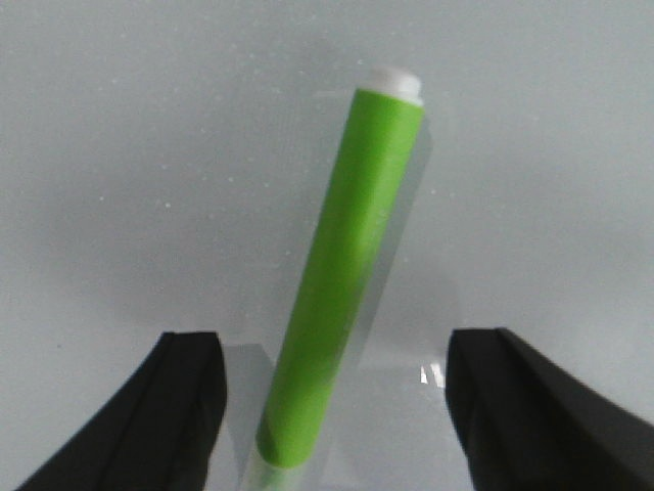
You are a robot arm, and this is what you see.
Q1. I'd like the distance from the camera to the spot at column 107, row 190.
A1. 13.6 centimeters

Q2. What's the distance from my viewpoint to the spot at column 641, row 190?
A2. 12.0 centimeters

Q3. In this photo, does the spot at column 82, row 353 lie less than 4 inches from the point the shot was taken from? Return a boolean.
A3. false

